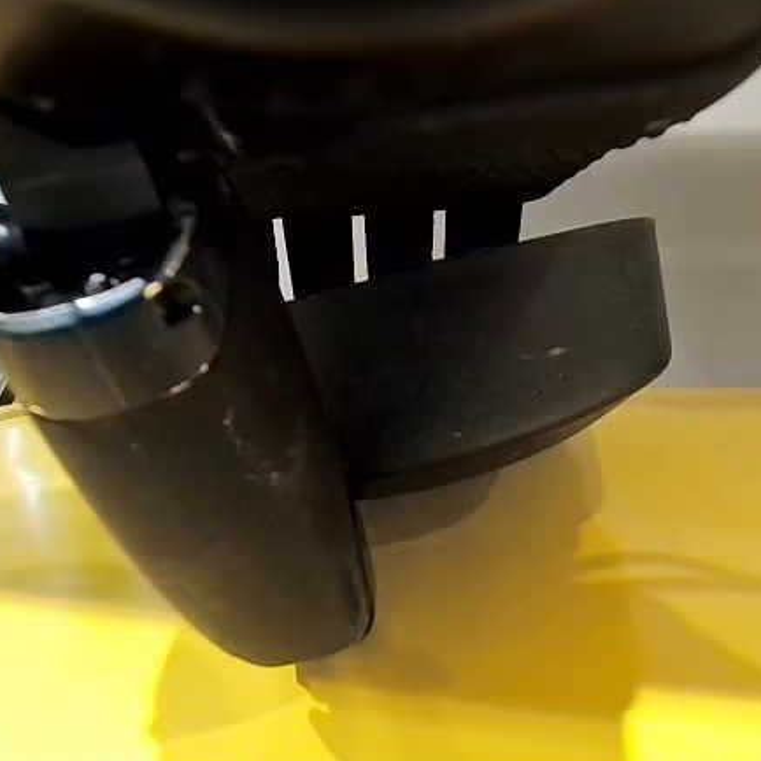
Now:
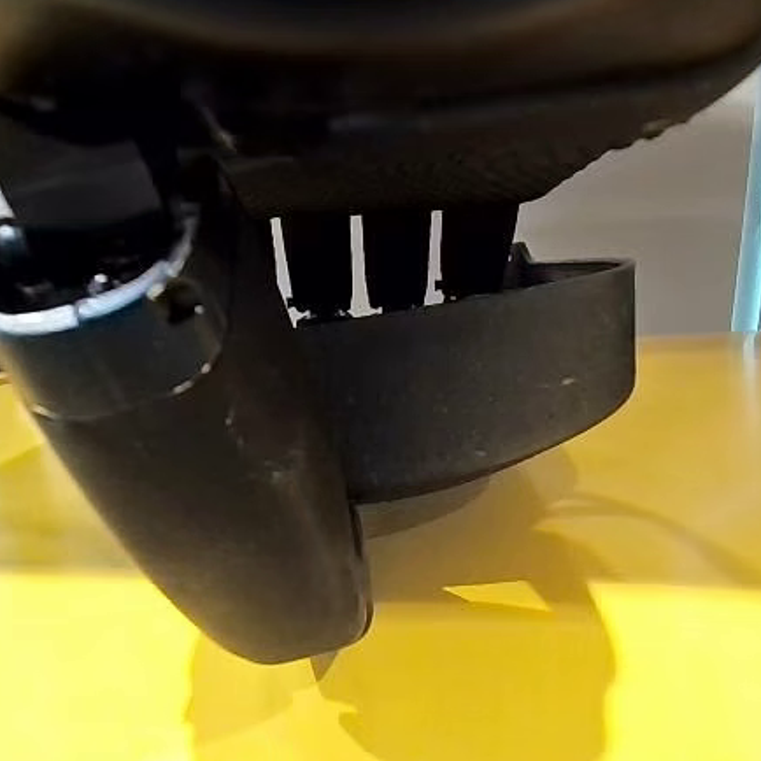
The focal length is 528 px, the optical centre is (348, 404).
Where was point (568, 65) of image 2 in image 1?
on the gripper
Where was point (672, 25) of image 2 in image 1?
on the gripper
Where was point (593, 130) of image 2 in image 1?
on the gripper
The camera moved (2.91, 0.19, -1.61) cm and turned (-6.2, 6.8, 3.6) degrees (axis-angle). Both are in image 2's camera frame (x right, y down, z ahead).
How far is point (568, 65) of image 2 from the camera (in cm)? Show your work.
Same point in image 1: it moves with the camera, so can't triangulate
Estimated depth ≈ 5.0 cm
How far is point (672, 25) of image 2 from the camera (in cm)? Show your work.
Same point in image 1: it moves with the camera, so can't triangulate
Estimated depth ≈ 4.5 cm
